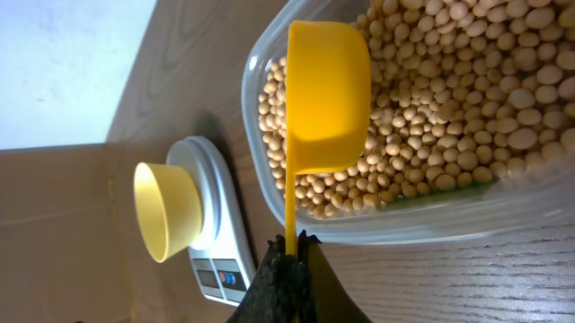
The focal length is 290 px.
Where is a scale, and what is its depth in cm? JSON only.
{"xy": [218, 251], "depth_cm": 35.3}
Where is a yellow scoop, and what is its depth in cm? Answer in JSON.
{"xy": [328, 81], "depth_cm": 10.2}
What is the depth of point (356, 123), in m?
0.105
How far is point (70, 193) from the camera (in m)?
0.945
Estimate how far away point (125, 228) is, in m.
0.910
